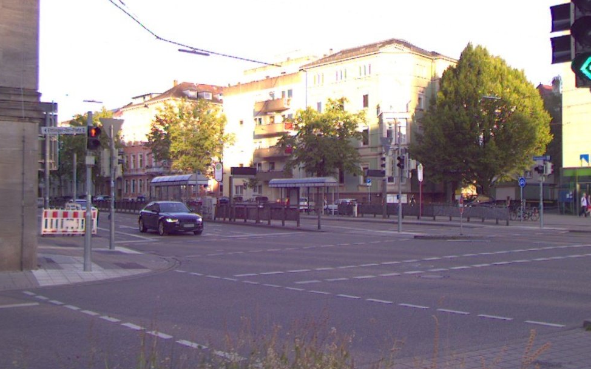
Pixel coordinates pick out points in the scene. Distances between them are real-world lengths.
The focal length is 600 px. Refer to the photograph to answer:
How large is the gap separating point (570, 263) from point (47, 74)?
482 inches

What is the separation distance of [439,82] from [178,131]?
33827mm

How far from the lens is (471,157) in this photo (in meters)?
53.8

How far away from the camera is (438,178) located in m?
65.0

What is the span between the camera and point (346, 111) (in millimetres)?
59095

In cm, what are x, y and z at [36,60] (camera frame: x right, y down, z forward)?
(-573, -262, 1301)

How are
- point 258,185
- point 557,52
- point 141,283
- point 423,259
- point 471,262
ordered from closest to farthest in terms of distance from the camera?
point 557,52
point 141,283
point 471,262
point 423,259
point 258,185

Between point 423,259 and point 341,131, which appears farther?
point 341,131

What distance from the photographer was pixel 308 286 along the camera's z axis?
10395mm

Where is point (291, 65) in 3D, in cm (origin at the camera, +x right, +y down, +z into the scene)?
(-50, -1413, 7388)

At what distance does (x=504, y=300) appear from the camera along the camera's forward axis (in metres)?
8.97

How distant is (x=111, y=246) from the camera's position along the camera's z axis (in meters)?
18.9

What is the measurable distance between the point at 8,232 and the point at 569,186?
153 feet

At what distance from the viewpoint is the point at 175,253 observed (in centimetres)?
1725

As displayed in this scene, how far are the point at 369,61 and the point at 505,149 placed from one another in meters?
16.8

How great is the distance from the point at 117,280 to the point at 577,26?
31.1ft

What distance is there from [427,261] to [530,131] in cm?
4404

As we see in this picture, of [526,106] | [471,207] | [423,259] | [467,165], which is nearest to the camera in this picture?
[423,259]

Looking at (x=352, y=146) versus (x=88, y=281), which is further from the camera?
(x=352, y=146)

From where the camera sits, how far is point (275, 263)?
14.5 metres

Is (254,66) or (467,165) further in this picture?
(254,66)

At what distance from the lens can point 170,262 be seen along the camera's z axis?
15053 millimetres

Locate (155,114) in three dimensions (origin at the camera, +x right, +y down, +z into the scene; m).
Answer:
(-18.00, -8.63, 76.17)
